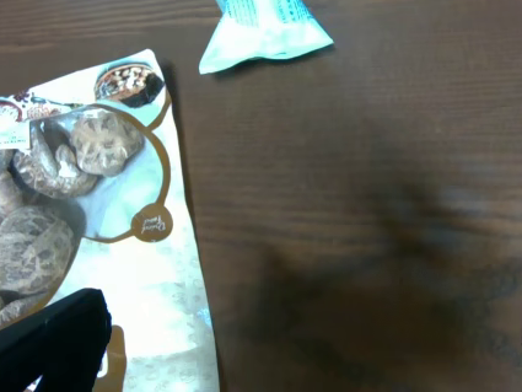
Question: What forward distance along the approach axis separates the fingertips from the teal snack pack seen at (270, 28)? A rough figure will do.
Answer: 20 centimetres along the approach axis.

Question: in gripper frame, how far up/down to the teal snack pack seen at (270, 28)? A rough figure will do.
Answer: The gripper should go 4 centimetres up.

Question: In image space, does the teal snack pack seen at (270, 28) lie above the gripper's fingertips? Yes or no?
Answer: Yes.

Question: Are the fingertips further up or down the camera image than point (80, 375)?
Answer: The fingertips are further up in the camera image.

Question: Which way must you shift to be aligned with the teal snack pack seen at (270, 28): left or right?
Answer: Left.

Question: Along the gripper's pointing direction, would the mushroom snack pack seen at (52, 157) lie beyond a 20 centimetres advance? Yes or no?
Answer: no

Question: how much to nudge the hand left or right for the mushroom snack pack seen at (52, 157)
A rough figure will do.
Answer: From here, 14 centimetres to the left.

